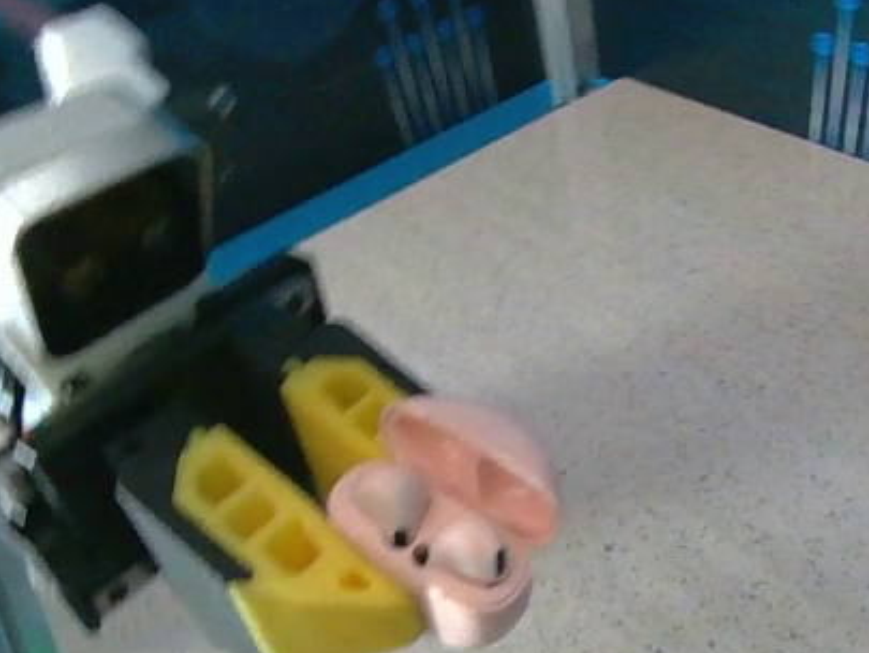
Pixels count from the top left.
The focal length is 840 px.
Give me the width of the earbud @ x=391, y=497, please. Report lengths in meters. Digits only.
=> 0.015
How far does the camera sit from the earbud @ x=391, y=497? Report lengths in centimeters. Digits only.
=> 17.7
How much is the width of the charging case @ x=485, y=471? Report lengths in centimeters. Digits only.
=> 5.0
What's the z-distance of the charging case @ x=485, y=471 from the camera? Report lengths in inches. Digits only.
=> 7.3
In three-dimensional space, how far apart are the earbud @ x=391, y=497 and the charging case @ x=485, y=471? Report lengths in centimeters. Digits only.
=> 2.1
